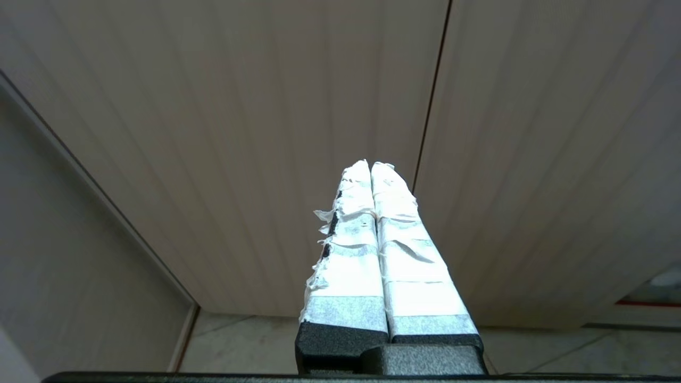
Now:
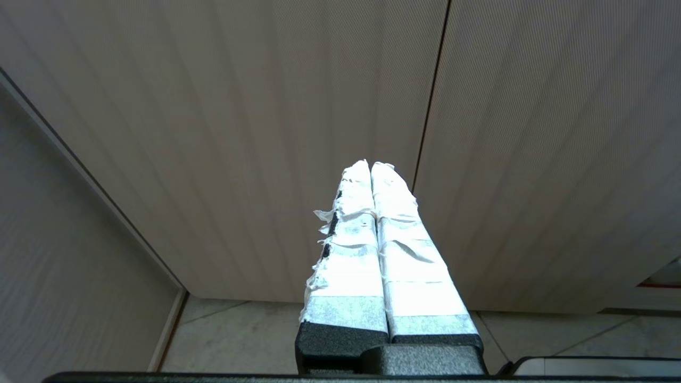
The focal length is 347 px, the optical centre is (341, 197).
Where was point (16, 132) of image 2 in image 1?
[57, 176]
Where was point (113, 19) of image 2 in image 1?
[151, 96]
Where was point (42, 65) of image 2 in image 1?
[87, 128]
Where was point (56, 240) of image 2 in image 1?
[88, 268]
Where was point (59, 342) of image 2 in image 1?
[92, 359]
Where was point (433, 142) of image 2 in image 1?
[423, 192]
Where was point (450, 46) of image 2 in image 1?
[435, 122]
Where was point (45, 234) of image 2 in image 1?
[80, 264]
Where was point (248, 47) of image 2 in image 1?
[264, 119]
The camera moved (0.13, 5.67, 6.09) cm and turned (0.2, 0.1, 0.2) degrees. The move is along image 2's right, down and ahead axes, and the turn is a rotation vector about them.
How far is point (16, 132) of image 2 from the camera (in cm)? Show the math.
Same point in image 1: (57, 176)
Lens distortion: small
With the camera's turn undone = (57, 176) rotated by (-0.2, -0.1, -0.2) degrees = (56, 178)
Parallax in y = 178 - 132 = 46 px
Pixels from centre = 178 - 197 = -19 px
Depth = (focal length × move down - pixels from centre × move ahead) / parallax = (347 × 5.67 - (-19) × 6.09) / 46 = (1967.49 - (-115.71)) / 46 = 2083.2 / 46 = 45.3 cm
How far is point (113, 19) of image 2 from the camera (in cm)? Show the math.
Same point in image 1: (151, 96)
Lens distortion: small
With the camera's turn undone = (151, 96) rotated by (-0.2, -0.1, -0.2) degrees = (150, 98)
Parallax in y = 98 - 19 = 79 px
Pixels from centre = 98 - 197 = -99 px
Depth = (focal length × move down - pixels from centre × move ahead) / parallax = (347 × 5.67 - (-99) × 6.09) / 79 = (1967.49 - (-602.91)) / 79 = 2570.4 / 79 = 32.5 cm
